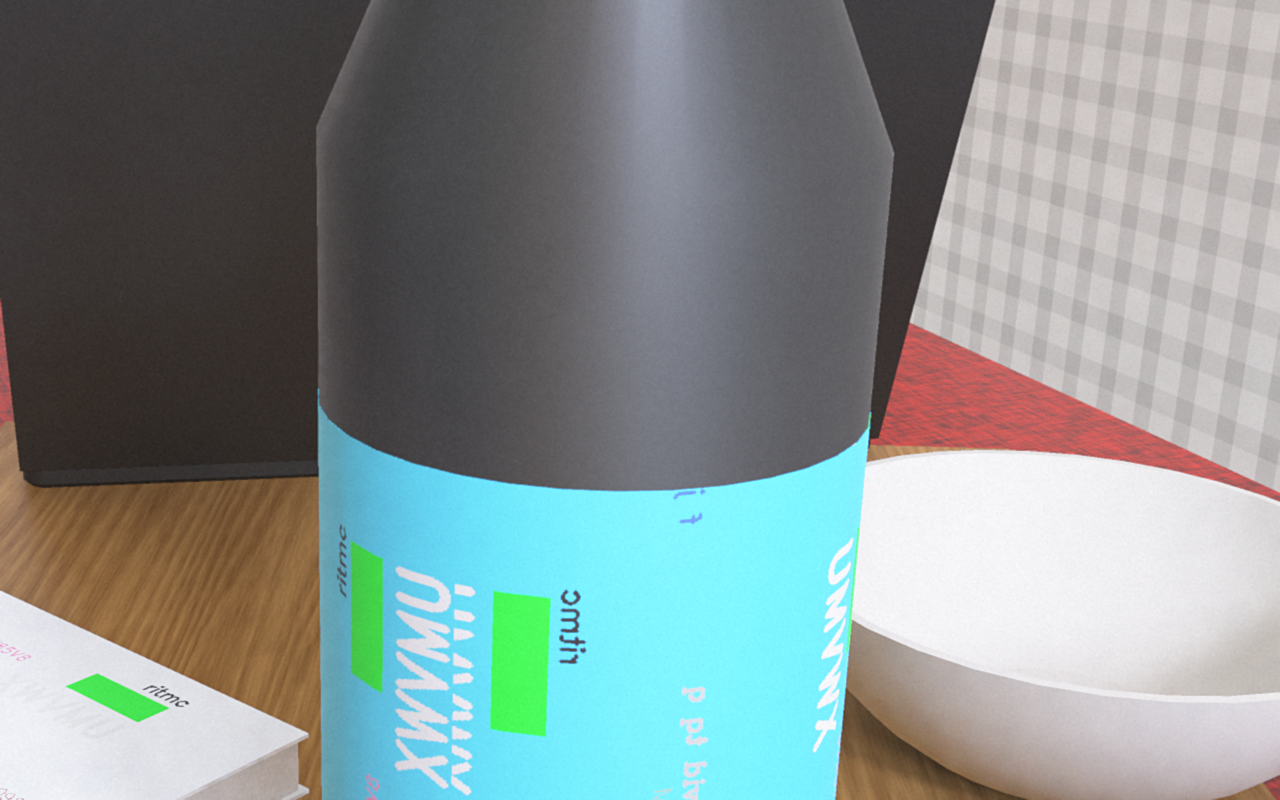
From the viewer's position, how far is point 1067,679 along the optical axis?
49.2 centimetres

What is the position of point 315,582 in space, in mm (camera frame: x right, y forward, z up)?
(-101, 540, -57)

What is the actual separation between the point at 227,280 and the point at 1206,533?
1.037ft

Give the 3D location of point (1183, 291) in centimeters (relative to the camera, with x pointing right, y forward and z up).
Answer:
(27.4, 87.7, 5.5)

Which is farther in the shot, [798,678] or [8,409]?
[8,409]

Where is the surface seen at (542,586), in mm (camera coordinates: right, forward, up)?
(-12, 210, -23)

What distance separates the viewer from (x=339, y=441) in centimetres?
22.3

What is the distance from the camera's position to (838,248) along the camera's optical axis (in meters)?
0.211

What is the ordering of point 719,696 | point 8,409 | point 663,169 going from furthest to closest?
point 8,409 > point 719,696 > point 663,169

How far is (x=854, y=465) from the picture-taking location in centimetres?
22.8

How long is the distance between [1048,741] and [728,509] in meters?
0.205

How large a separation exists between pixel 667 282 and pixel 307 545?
390mm

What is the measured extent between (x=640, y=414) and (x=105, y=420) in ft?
1.410

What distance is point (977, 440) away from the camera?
2.327ft

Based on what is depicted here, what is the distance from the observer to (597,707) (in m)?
0.214

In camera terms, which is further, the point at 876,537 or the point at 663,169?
the point at 876,537

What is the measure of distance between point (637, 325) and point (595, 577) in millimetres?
32

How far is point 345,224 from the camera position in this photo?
213 millimetres

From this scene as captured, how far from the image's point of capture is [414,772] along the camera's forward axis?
8.83 inches

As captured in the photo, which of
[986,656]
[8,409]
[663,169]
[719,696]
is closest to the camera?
[663,169]

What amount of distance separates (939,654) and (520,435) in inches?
8.24

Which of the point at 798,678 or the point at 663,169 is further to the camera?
the point at 798,678

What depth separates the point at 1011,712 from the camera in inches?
15.20
